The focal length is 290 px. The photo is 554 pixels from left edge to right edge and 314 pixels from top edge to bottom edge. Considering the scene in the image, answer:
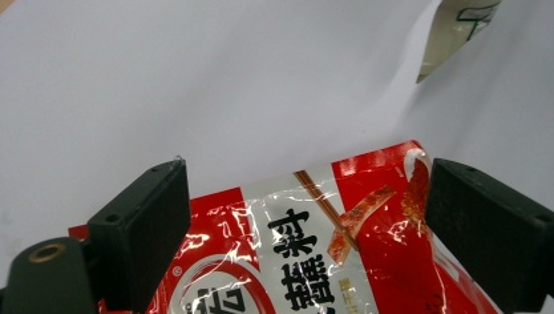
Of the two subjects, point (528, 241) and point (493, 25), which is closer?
point (528, 241)

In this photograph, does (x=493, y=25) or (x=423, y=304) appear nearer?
(x=423, y=304)

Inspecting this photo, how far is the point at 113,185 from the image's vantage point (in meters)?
0.202

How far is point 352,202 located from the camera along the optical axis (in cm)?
16.4

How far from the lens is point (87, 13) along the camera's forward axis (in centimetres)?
25.5

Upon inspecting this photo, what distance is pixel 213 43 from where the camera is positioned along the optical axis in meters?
0.231

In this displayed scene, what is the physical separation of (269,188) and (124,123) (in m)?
0.125

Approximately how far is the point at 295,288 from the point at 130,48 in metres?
0.224

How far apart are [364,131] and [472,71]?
0.293 ft

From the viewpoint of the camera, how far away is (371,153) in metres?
0.173

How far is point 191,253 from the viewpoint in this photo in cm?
17.3

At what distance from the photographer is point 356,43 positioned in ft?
0.716

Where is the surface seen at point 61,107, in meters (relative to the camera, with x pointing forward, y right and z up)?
(0.227, -0.171, 0.040)

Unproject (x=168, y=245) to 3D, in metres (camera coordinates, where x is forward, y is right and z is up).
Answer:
(0.082, -0.031, -0.025)

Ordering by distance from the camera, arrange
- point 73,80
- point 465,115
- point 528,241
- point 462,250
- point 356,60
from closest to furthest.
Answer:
point 528,241, point 462,250, point 465,115, point 356,60, point 73,80

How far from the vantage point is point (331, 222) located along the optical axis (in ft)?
0.537

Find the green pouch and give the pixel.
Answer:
(453, 37)

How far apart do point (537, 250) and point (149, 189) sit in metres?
0.091

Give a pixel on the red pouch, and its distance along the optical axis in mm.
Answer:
[314, 262], 163 mm
